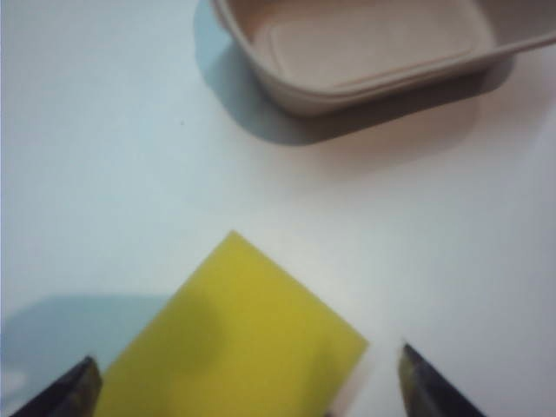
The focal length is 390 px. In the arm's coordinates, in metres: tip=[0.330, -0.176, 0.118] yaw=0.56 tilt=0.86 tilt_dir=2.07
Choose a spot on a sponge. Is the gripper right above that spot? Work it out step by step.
Sponge: at (235, 340)
Where the gripper would land: (247, 362)
Error right in the image ≈ -0.005 m
Error up in the image ≈ 0.008 m
Image right, in the arm's axes = (cos(yaw), sin(yaw)) = (cos(0.56), sin(0.56)) = (0.847, 0.531)
Image up, in the arm's axes = (-sin(yaw), cos(yaw)) = (-0.531, 0.847)
Move = error right · image right + error up · image up = -0.005 · (0.847, 0.531) + 0.008 · (-0.531, 0.847) = (-0.008, 0.004) m
Target = tip + move = (0.330, -0.176) + (-0.008, 0.004) = (0.322, -0.172) m
Length of the move = √((-0.008)² + 0.004²) = 0.009 m
Lined up (within 0.02 m)? 0.009 < 0.02, so yes
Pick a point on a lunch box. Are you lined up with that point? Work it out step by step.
Lunch box: at (304, 99)
Where the gripper would land: (247, 362)
Error right in the image ≈ 0.019 m
Error up in the image ≈ 0.109 m
Image right, in the arm's axes = (cos(yaw), sin(yaw)) = (cos(0.56), sin(0.56)) = (0.847, 0.531)
Image up, in the arm's axes = (-sin(yaw), cos(yaw)) = (-0.531, 0.847)
Move = error right · image right + error up · image up = 0.019 · (0.847, 0.531) + 0.109 · (-0.531, 0.847) = (-0.042, 0.102) m
Target = tip + move = (0.330, -0.176) + (-0.042, 0.102) = (0.288, -0.074) m
Length of the move = √((-0.042)² + 0.102²) = 0.110 m
Lined up (within 0.02 m)? 0.110 ≥ 0.02, so no
